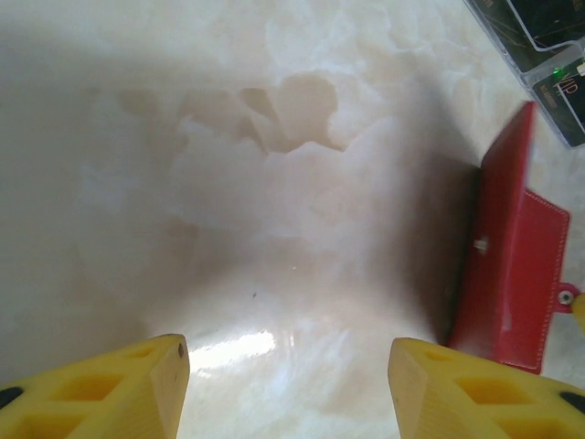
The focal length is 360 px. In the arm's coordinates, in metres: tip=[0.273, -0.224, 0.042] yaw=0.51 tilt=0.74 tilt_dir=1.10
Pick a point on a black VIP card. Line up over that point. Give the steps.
Black VIP card: at (561, 91)
Spot straight below the gripper: (234, 322)
Gap right in the picture ≈ 0.216 m
Gap up in the picture ≈ 0.107 m
Picture right, in the arm's axes = (cos(yaw), sin(yaw)) = (cos(0.51), sin(0.51)) = (0.873, 0.488)
Picture up, in the arm's axes = (-sin(yaw), cos(yaw)) = (-0.488, 0.873)
Move = gap right × picture right + gap up × picture up = 0.216 × (0.873, 0.488) + 0.107 × (-0.488, 0.873) = (0.136, 0.199) m
Goal = tip + move = (0.273, -0.224) + (0.136, 0.199) = (0.409, -0.025) m
Length of the move = √(0.136² + 0.199²) = 0.241 m
Lined up before the move (within 0.02 m)? 0.241 ≥ 0.02, so no
